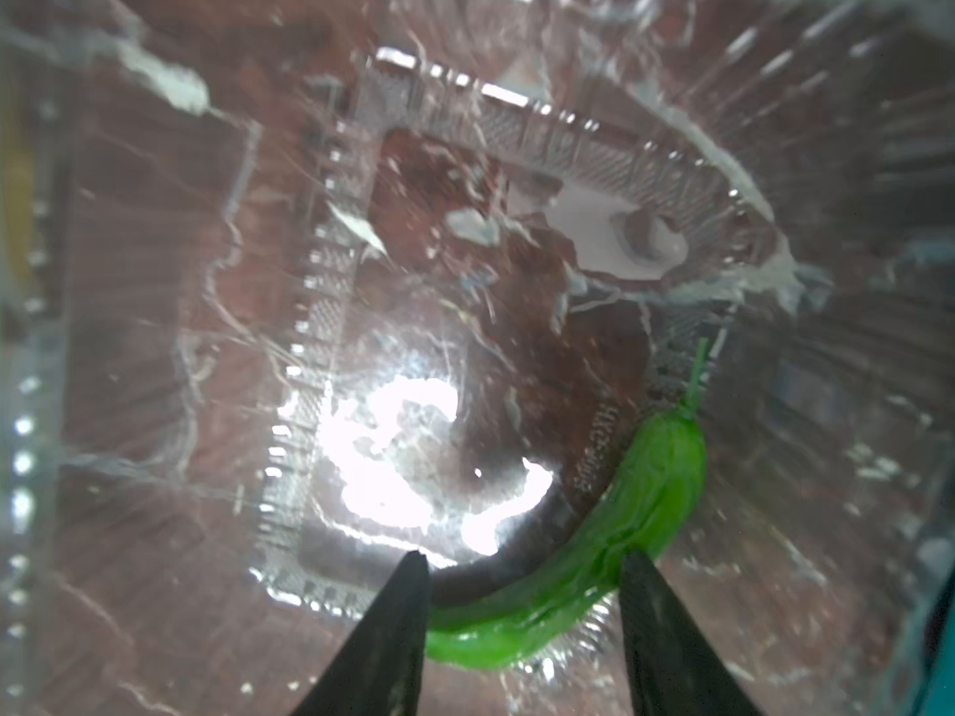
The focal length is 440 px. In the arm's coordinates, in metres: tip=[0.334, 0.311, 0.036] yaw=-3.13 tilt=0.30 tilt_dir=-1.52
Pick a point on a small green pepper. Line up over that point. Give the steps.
Small green pepper: at (489, 632)
Going straight down, the gripper lands at: (523, 512)
Gap right in the picture ~ -0.008 m
Gap up in the picture ~ -0.024 m
Picture right, in the arm's axes = (cos(yaw), sin(yaw)) = (cos(-3.13), sin(-3.13)) = (-1.000, -0.012)
Picture up, in the arm's axes = (-sin(yaw), cos(yaw)) = (0.012, -1.000)
Move = gap right * picture right + gap up * picture up = -0.008 * (-1.000, -0.012) + (-0.024) * (0.012, -1.000) = (0.008, 0.024) m
Target = tip + move = (0.334, 0.311) + (0.008, 0.024) = (0.342, 0.335) m
Length of the move = sqrt(0.008**2 + 0.024**2) = 0.025 m
Lined up before the move (within 0.02 m)? 0.025 >= 0.02, so no
